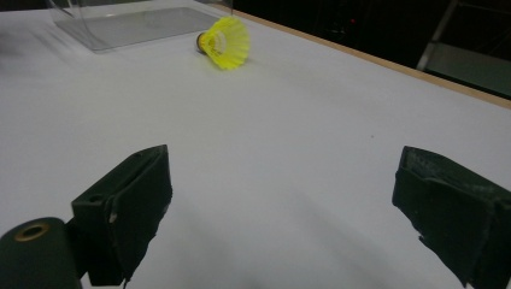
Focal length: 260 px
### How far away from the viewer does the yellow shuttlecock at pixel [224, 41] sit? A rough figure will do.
Approximately 34 centimetres.

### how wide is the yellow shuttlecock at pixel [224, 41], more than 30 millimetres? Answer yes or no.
yes

